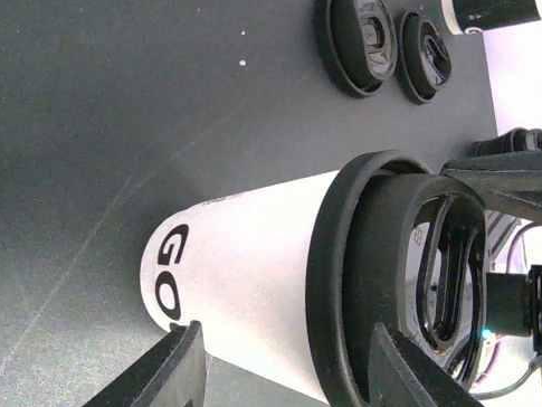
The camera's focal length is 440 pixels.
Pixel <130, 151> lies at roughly 19 cm from the camera.
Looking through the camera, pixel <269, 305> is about 12 cm away.
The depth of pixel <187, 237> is 17 cm.
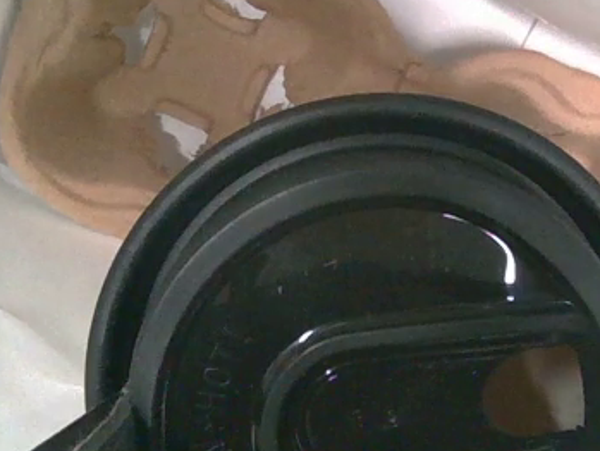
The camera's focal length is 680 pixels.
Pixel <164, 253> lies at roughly 10 cm from the camera.
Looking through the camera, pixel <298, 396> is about 9 cm away.
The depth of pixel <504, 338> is 9 cm.
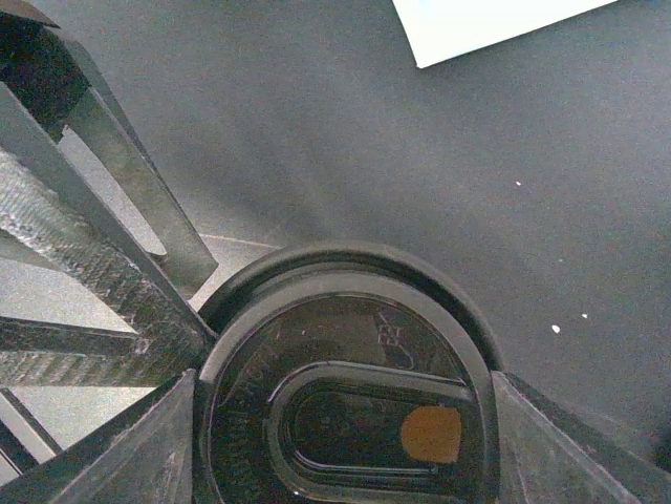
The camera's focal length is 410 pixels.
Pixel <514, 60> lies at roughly 23 cm from the camera.
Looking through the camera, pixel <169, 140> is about 22 cm away.
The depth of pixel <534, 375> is 21 cm.
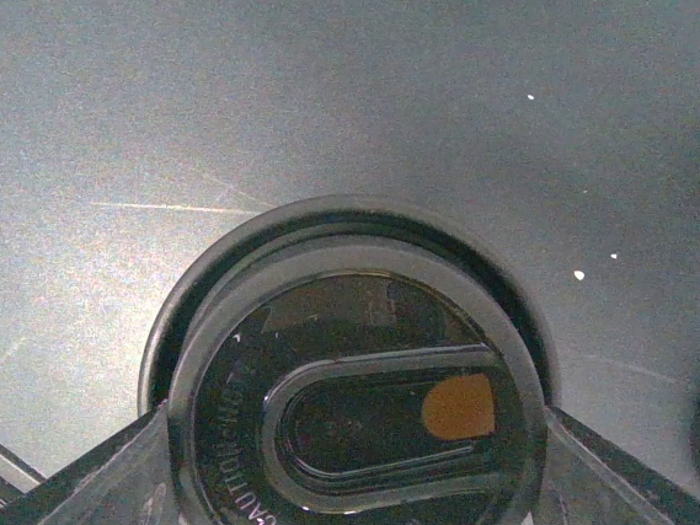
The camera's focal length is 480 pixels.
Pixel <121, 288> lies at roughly 20 cm from the camera.
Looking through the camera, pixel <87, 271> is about 20 cm away.
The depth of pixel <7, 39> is 19 cm.
